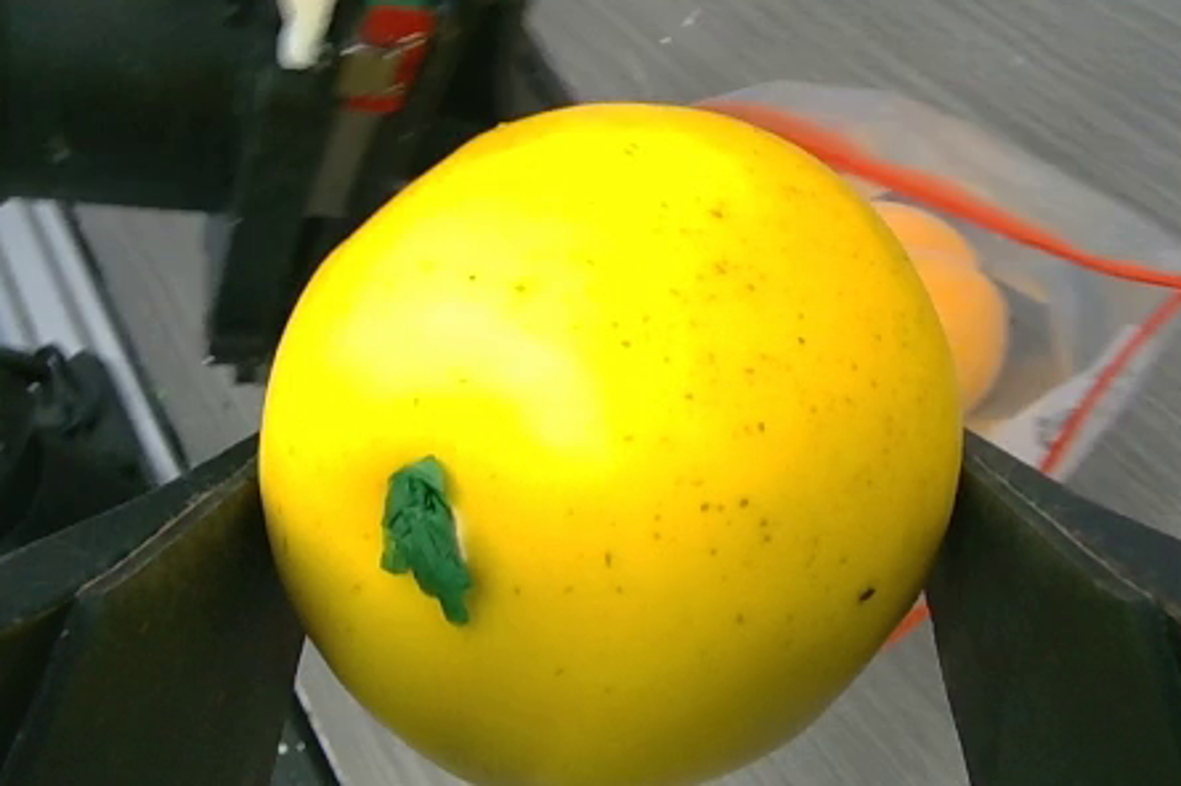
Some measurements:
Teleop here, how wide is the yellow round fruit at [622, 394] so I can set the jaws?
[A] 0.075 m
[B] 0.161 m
A
